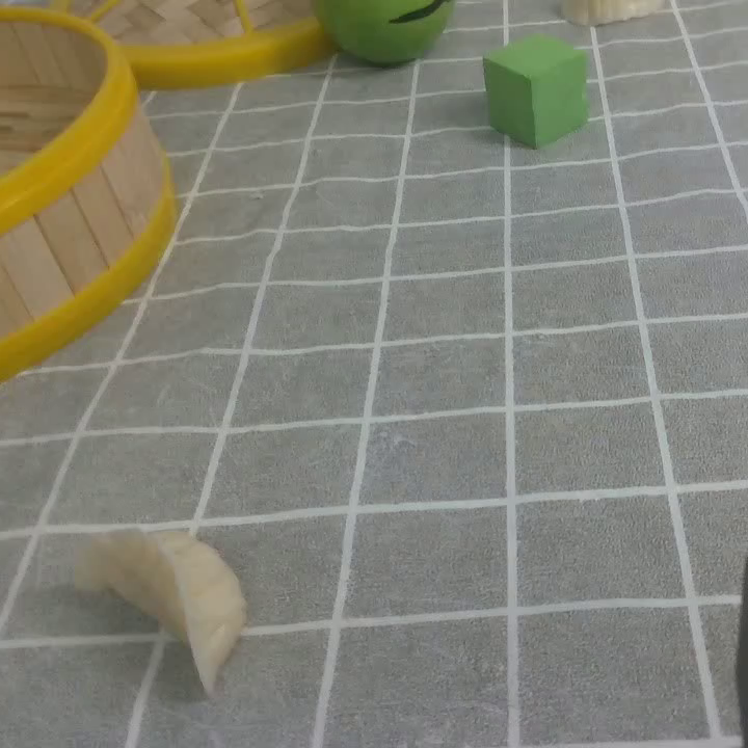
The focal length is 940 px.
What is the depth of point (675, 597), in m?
0.253
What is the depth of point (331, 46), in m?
0.523
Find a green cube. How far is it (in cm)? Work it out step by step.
Position in the image: (534, 69)
Opposite edges: (487, 94), (585, 89)
Size in the image = sqrt((585 - 487)**2 + (94 - 89)**2) = 98 px
Actual size ~ 4.5 cm
Distance from the camera = focal length * actual size / size in the image = 940 * 4.5 / 98 = 43.2 cm
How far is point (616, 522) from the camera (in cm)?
27.4
